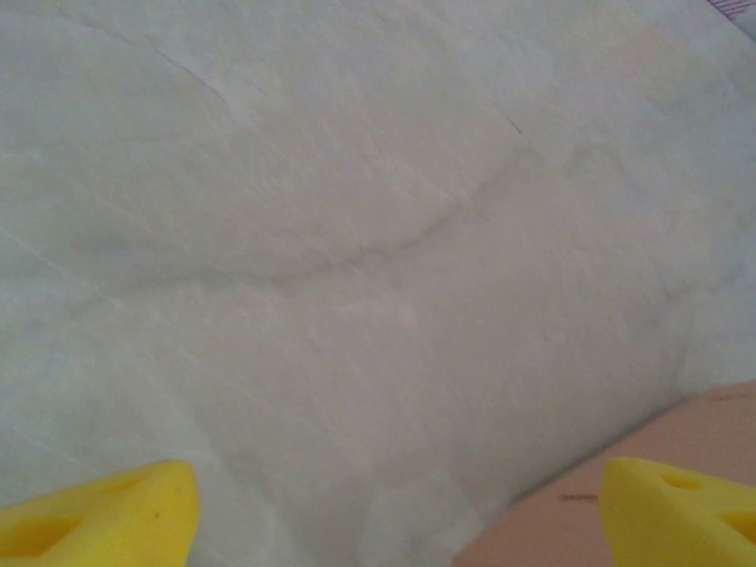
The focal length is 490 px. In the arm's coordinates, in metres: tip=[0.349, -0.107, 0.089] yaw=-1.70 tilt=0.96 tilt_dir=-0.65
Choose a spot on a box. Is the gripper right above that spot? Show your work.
Box: pixel (714, 423)
Where the gripper would land: (259, 481)
Error right in the picture ~ 0.202 m
Error up in the picture ~ 0.023 m
Picture right, in the arm's axes = (cos(yaw), sin(yaw)) = (cos(-1.70), sin(-1.70)) = (-0.129, -0.992)
Picture up, in the arm's axes = (-sin(yaw), cos(yaw)) = (0.992, -0.129)
Move = error right * picture right + error up * picture up = 0.202 * (-0.129, -0.992) + 0.023 * (0.992, -0.129) = (-0.003, -0.203) m
New position = tip + move = (0.349, -0.107) + (-0.003, -0.203) = (0.346, -0.310) m
Length of the move = sqrt((-0.003)**2 + (-0.203)**2) = 0.203 m
Lined up (within 0.02 m)? 0.203 >= 0.02, so no
